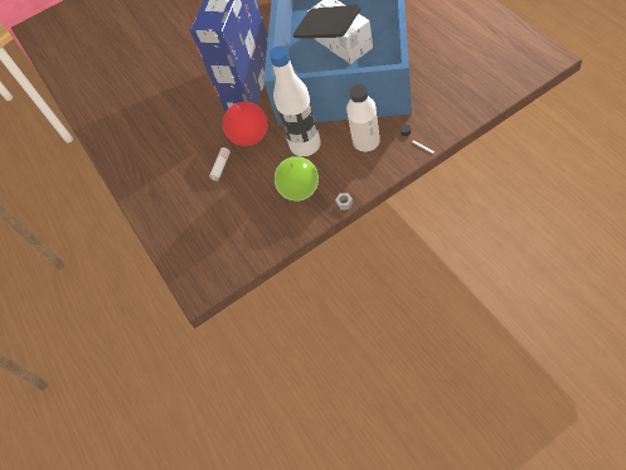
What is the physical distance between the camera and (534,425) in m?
1.503

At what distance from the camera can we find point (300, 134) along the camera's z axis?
3.682 feet

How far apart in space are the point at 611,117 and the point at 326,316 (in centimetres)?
108.7

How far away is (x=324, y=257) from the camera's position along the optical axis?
1842 mm

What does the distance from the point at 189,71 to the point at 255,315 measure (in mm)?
730

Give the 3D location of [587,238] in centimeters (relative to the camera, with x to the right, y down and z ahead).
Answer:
(76.8, 1.1, 172.4)

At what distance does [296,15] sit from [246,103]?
1.086 feet

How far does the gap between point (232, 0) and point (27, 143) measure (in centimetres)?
148.1

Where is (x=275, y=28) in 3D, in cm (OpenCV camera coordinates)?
(-7.2, -39.4, 119.6)

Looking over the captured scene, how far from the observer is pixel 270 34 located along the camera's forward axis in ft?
3.898

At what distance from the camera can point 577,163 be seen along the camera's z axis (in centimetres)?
185.5

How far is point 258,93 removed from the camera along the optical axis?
126.8 centimetres

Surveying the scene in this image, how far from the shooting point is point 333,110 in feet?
3.885

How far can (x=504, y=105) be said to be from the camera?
1158 mm

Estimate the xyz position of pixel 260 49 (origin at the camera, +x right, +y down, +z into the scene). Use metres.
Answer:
(-0.105, -0.368, 1.249)

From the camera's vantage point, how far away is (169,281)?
1088mm
